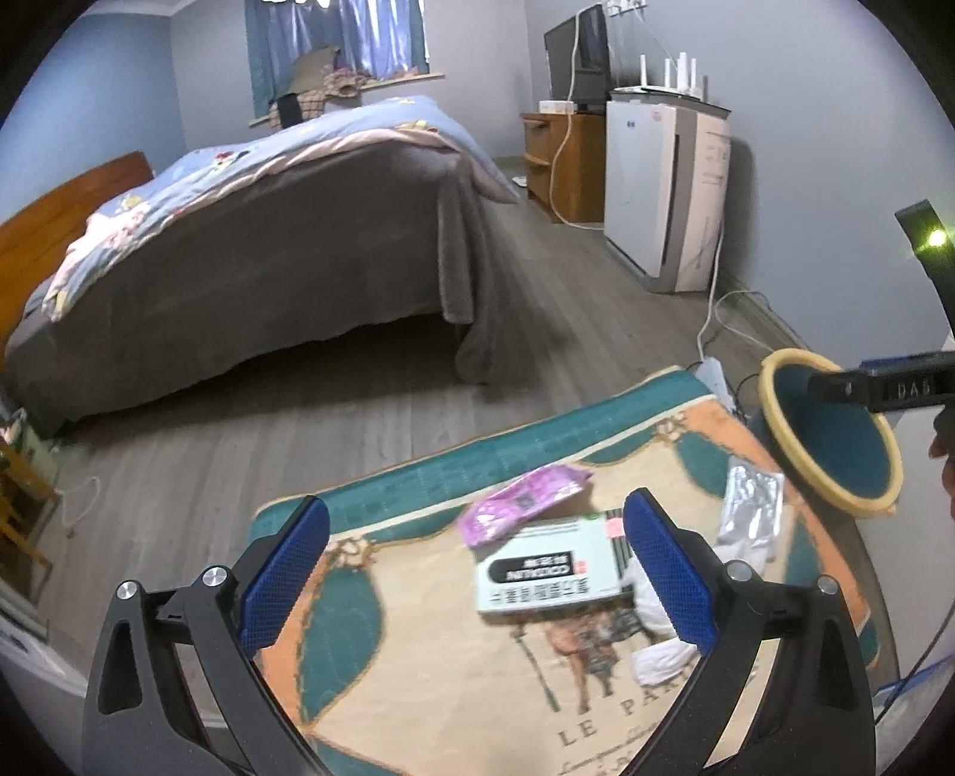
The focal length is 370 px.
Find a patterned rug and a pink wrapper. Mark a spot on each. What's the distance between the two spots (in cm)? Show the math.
Patterned rug: pixel (386, 667), depth ~ 21.1 cm
Pink wrapper: pixel (492, 518), depth ~ 26.5 cm
Difference in the image plane ~ 13.4 cm
Depth difference = 26.5 - 21.1 = 5.4 cm
Total distance = sqrt(difference in the image plane**2 + depth difference**2) = sqrt(13.4**2 + 5.4**2) = 14.4 cm
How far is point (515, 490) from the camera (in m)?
0.28
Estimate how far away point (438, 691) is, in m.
0.20
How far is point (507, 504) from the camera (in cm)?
27.2
